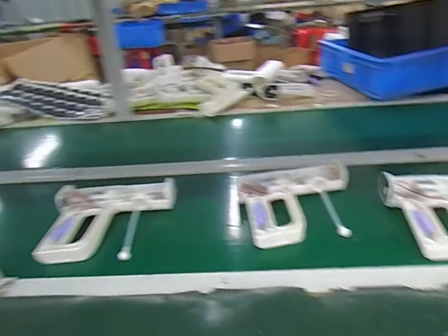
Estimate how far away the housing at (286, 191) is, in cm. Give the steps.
Edges: (229, 203), (347, 186)
Real size ≈ 21.4 cm
Apparent size = sqrt((347 - 229)^2 + (203 - 186)^2) = 119 px
Focal length ≈ 350 px
Depth = focal length * real size / apparent size = 350 * 21.4 / 119 = 62.9 cm
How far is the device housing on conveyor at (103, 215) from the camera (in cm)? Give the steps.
Edges: (33, 258), (174, 180)
Real size ≈ 29.1 cm
Apparent size = sqrt((174 - 33)^2 + (258 - 180)^2) = 161 px
Depth = focal length * real size / apparent size = 350 * 29.1 / 161 = 63.3 cm
